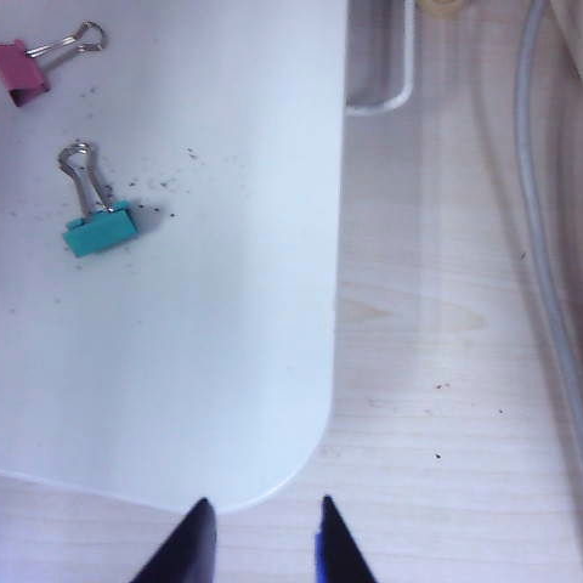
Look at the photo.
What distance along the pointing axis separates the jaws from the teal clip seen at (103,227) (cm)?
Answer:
~13.3 cm
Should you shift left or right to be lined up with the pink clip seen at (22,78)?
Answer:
left
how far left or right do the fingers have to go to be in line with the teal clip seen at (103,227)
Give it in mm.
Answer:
left: 79 mm
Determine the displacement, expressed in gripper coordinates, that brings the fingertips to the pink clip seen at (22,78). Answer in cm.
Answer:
left: 12.1 cm, up: 3.6 cm, forward: 18.0 cm
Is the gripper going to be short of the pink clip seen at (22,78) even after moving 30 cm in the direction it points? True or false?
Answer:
false
